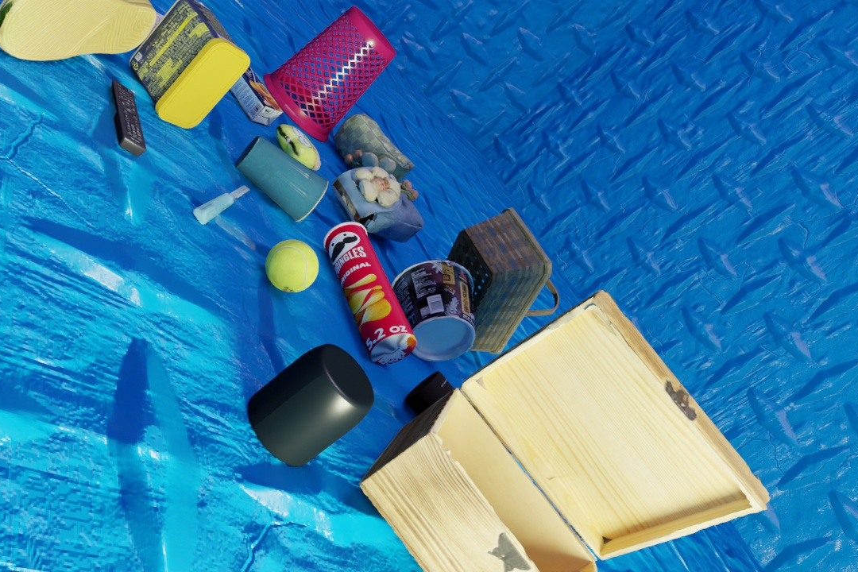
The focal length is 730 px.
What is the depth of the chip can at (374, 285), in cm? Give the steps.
Edges: (341, 223), (397, 361)
Real span parallel to the image plane ~ 21.5 cm
Apparent span = sqrt((397 - 341)**2 + (361 - 223)**2) = 149 px
Depth = focal length * real span / apparent span = 730 * 21.5 / 149 = 105.3 cm
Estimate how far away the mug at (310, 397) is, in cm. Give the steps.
Edges: (261, 443), (360, 366)
Real span parallel to the image plane ~ 12.3 cm
Apparent span = sqrt((360 - 261)**2 + (443 - 366)**2) = 125 px
Depth = focal length * real span / apparent span = 730 * 12.3 / 125 = 71.8 cm
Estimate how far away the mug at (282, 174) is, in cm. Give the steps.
Edges: (242, 153), (316, 205)
Real span parallel to the image plane ~ 13.5 cm
Apparent span = sqrt((316 - 242)**2 + (205 - 153)**2) = 90 px
Depth = focal length * real span / apparent span = 730 * 13.5 / 90 = 109.5 cm
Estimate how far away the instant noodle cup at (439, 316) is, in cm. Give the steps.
Edges: (434, 260), (434, 361)
Real span parallel to the image plane ~ 15.8 cm
Apparent span = 361 - 260 = 101 px
Depth = focal length * real span / apparent span = 730 * 15.8 / 101 = 114.2 cm
